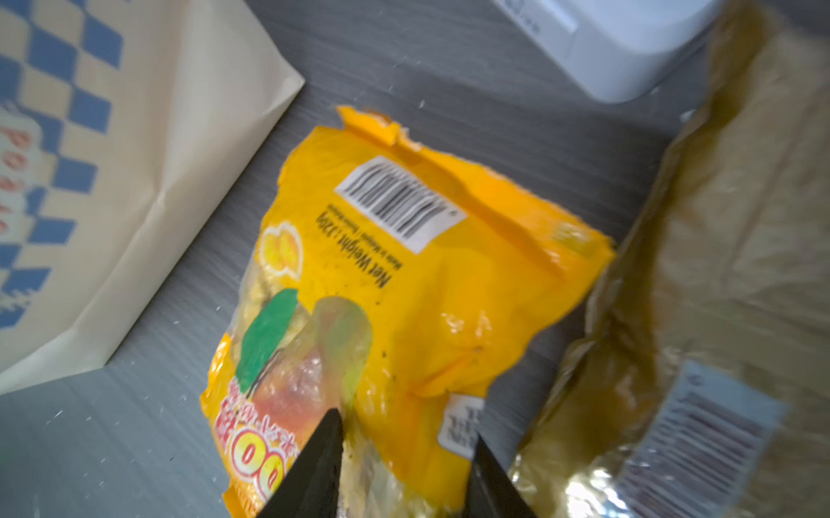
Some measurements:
[request] Please tell me the depth of the paper bag seen at column 148, row 92 as seen from the camera. (in millimeters) Use a full sentence.
[reply] From the lens, the paper bag seen at column 148, row 92 is about 124 mm away.
[request] Along the approach vector, what's the offset from the TCP to the yellow mango packet seen at column 413, row 268 in millimeters? Use a full sentence.
[reply] The fingertips would come level with the yellow mango packet seen at column 413, row 268 after a forward move of 12 mm.
[request] To line the hand up with the paper bag seen at column 148, row 92, how far left or right, and how far up or down in millimeters? Use a full sentence.
[reply] For the TCP to aim directly at the paper bag seen at column 148, row 92, the required in-plane correction is 105 mm to the left and 93 mm up.
